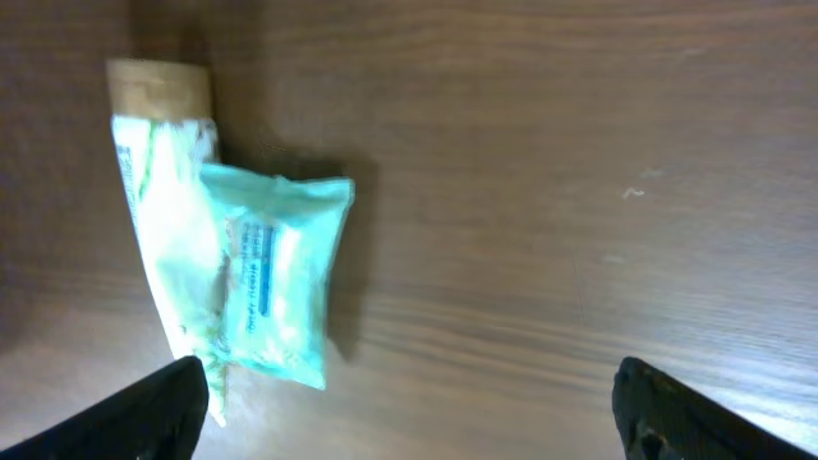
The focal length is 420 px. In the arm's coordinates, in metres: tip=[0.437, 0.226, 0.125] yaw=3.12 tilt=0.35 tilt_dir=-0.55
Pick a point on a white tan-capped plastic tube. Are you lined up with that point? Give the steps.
White tan-capped plastic tube: at (162, 127)
Going straight down, the gripper lands at: (483, 234)
Offset right in the picture ≈ -0.159 m
Offset up in the picture ≈ 0.055 m
Picture right, in the arm's axes = (cos(yaw), sin(yaw)) = (cos(3.12), sin(3.12)) = (-1.000, 0.022)
Picture up, in the arm's axes = (-sin(yaw), cos(yaw)) = (-0.022, -1.000)
Move = offset right · picture right + offset up · picture up = -0.159 · (-1.000, 0.022) + 0.055 · (-0.022, -1.000) = (0.158, -0.058) m
Goal = tip + move = (0.437, 0.226) + (0.158, -0.058) = (0.595, 0.168) m
Length of the move = √(0.158² + (-0.058)²) = 0.168 m
Lined up (within 0.02 m)? 0.168 ≥ 0.02, so no
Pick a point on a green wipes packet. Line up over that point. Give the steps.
Green wipes packet: at (279, 216)
Going straight down, the gripper lands at: (483, 234)
Offset right in the picture ≈ -0.100 m
Offset up in the picture ≈ 0.010 m
Picture right, in the arm's axes = (cos(yaw), sin(yaw)) = (cos(3.12), sin(3.12)) = (-1.000, 0.022)
Picture up, in the arm's axes = (-sin(yaw), cos(yaw)) = (-0.022, -1.000)
Move = offset right · picture right + offset up · picture up = -0.100 · (-1.000, 0.022) + 0.010 · (-0.022, -1.000) = (0.100, -0.012) m
Goal = tip + move = (0.437, 0.226) + (0.100, -0.012) = (0.537, 0.214) m
Length of the move = √(0.100² + (-0.012)²) = 0.101 m
Lined up already (within 0.02 m)? 0.101 ≥ 0.02, so no
